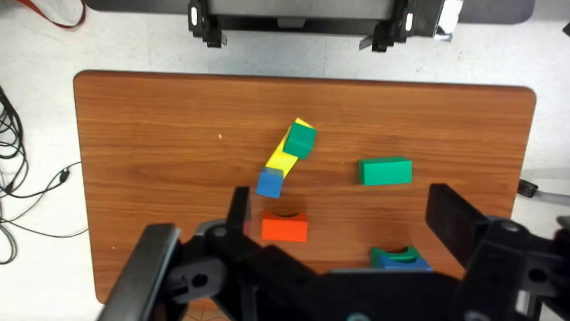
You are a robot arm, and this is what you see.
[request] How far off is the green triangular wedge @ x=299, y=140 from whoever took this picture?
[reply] Its depth is about 37.0 cm.
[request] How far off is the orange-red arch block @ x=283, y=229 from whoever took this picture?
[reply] Its depth is about 42.4 cm.
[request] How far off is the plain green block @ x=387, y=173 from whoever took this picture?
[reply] Its depth is about 40.9 cm.
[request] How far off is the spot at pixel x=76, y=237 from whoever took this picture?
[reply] Its depth is about 134.3 cm.
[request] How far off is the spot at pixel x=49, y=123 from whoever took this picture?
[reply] Its depth is about 123.7 cm.
